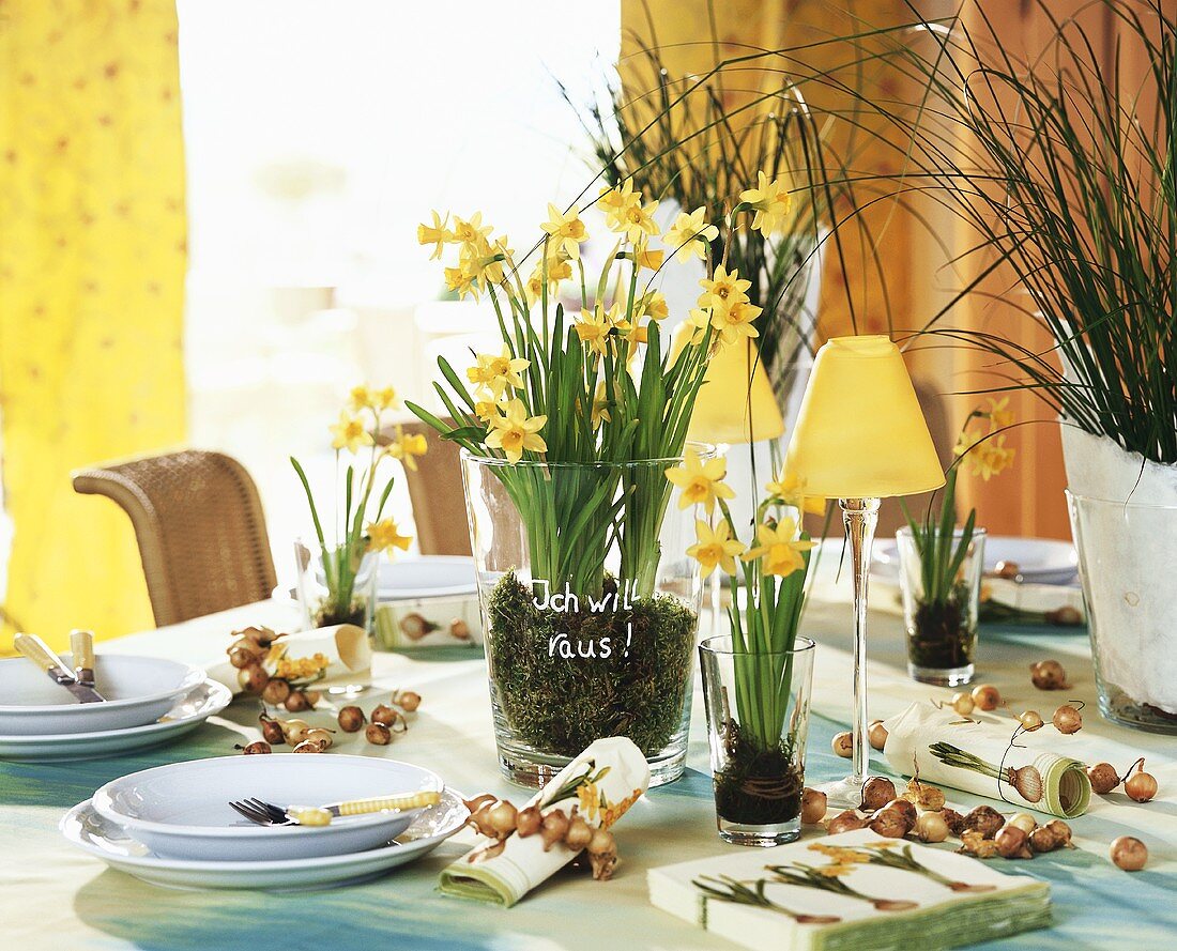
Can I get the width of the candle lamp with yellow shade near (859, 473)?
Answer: 0.11 metres.
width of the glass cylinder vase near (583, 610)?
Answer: 0.15 metres.
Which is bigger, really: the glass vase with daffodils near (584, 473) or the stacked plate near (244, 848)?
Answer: The glass vase with daffodils.
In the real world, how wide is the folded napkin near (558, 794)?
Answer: 0.04 metres.
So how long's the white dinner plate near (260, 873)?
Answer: 0.24 metres.
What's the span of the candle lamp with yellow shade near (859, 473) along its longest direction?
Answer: 0.32 metres.
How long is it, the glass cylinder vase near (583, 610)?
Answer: 0.23 metres.
